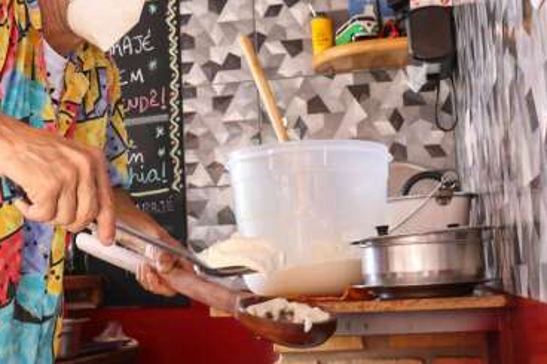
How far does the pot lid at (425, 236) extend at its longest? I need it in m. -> about 0.20 meters
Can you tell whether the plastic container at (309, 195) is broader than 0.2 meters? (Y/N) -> Y
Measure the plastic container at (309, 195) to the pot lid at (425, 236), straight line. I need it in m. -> about 0.41 meters
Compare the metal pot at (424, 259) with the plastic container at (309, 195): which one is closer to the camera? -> the metal pot
